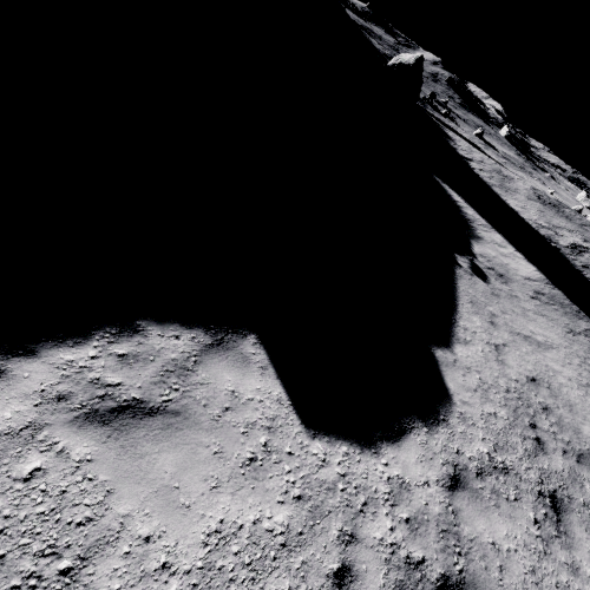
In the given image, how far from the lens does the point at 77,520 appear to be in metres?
3.33

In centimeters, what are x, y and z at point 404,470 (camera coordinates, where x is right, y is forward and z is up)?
(155, 559, -247)

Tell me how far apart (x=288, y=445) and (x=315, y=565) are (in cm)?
126

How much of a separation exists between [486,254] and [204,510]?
50.3 ft

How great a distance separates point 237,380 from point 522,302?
12.4 m

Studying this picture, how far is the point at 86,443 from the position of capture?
3.78 meters

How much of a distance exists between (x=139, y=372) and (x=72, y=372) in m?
0.71

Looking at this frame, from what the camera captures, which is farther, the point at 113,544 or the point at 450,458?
the point at 450,458

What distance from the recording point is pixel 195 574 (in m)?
3.48

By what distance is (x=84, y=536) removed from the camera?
10.8 ft

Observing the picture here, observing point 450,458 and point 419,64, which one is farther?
point 419,64

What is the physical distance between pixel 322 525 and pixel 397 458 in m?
1.76

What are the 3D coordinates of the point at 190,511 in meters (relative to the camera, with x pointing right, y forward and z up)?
(-1.02, 3.82, -2.10)

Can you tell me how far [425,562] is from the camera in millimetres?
4707

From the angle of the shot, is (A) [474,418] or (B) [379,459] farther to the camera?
(A) [474,418]

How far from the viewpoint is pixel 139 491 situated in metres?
3.72

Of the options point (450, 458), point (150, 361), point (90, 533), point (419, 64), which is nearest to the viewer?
point (90, 533)

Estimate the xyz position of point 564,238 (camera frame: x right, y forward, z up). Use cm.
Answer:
(1582, 2227, 335)

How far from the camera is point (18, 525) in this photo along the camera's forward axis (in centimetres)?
312

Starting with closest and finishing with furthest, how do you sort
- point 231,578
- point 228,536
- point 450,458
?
point 231,578 → point 228,536 → point 450,458

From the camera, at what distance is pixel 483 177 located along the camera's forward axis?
2475 centimetres

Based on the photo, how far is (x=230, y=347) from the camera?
18.5 ft

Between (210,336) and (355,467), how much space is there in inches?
105
